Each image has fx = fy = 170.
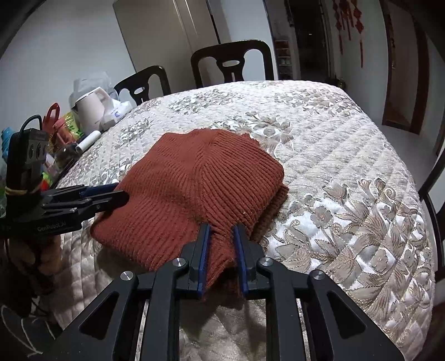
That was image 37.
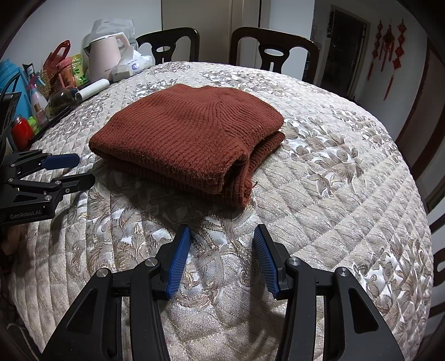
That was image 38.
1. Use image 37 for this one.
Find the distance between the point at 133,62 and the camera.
approximately 39.1 in
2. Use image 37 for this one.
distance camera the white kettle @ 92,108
approximately 21.7 in
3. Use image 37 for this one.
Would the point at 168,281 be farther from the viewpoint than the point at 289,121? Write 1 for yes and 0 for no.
0
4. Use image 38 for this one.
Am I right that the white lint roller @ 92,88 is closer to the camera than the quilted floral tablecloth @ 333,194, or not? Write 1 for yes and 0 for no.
0
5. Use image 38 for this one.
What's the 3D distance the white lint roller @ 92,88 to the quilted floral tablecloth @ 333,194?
approximately 25.6 in
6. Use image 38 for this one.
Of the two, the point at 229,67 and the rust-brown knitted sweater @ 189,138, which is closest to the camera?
the rust-brown knitted sweater @ 189,138
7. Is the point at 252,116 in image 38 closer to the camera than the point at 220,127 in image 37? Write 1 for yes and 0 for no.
1
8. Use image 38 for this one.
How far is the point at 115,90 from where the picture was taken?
approximately 14.4 in
